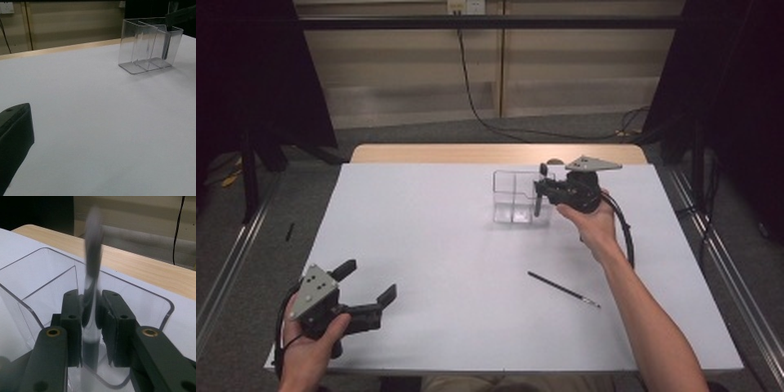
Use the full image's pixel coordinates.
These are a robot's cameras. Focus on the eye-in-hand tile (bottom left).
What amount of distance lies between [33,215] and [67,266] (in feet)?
3.069

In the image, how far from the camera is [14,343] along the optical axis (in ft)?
0.664

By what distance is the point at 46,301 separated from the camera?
0.145 metres

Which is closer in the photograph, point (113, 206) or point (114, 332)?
point (114, 332)

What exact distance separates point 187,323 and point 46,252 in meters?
0.183

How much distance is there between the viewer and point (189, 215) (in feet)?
3.858

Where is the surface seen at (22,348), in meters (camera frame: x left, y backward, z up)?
(0.088, -0.198, -0.064)

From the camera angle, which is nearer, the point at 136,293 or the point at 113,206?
the point at 136,293

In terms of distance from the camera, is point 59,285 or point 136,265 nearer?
point 59,285

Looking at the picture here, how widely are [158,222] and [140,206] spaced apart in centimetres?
16.4

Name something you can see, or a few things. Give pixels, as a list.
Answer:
- clear plastic organizer box (37, 278)

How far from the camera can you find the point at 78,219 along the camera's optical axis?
61.80 inches

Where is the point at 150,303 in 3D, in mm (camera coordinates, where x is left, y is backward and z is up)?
(-33, -119, -6)

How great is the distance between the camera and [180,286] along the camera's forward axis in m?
0.310

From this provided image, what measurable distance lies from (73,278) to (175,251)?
144.2 cm

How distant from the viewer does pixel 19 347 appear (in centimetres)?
19.9

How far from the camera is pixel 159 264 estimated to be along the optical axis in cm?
35.8

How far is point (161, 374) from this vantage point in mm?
49
